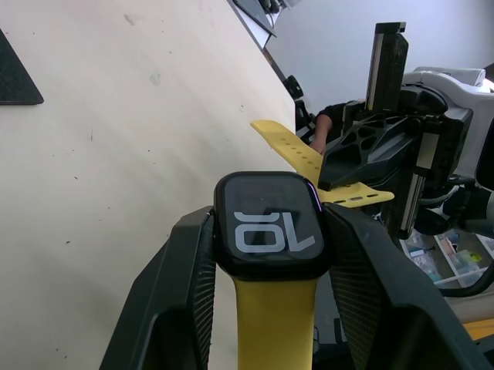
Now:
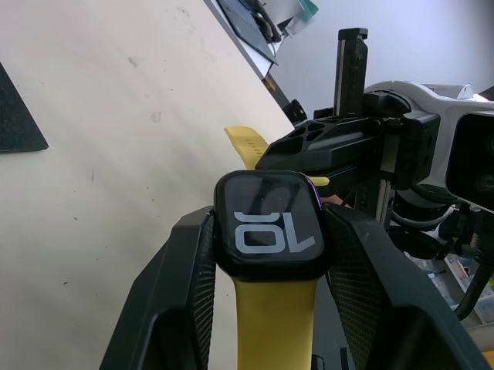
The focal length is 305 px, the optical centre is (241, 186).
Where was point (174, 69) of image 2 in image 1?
[180, 47]
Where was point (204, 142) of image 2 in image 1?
[213, 124]
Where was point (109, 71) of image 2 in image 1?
[120, 50]
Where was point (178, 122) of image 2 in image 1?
[188, 103]
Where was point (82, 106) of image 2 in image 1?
[97, 90]
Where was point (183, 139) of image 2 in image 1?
[193, 121]
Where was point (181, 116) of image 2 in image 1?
[191, 97]
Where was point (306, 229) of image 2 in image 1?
on the gripper
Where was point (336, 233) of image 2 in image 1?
on the gripper
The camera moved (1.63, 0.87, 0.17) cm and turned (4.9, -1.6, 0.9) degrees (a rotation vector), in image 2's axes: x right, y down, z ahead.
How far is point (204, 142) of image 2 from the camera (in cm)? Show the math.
Same point in image 1: (213, 124)
Lens distortion: small
Corrected for the turn = (213, 124) rotated by (-4.9, 1.6, -0.9) degrees = (221, 151)
Shift in x = 221 − 204 = 17 px
Pixels from centre = 221 − 241 = -20 px
Depth = (focal length × move right − pixels from centre × move ahead) ÷ shift = (305 × 1.63 − (-20) × 0.17) ÷ 17 = (497.15 − (-3.4)) ÷ 17 = 500.55 ÷ 17 = 29.4 cm
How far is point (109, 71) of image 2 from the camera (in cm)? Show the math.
Same point in image 1: (120, 50)
Lens distortion: small
Corrected for the turn = (120, 50) rotated by (-4.9, 1.6, -0.9) degrees = (132, 83)
Shift in x = 132 − 109 = 23 px
Pixels from centre = 132 − 241 = -109 px
Depth = (focal length × move right − pixels from centre × move ahead) ÷ shift = (305 × 1.63 − (-109) × 0.17) ÷ 23 = (497.15 − (-18.53)) ÷ 23 = 515.68 ÷ 23 = 22.4 cm
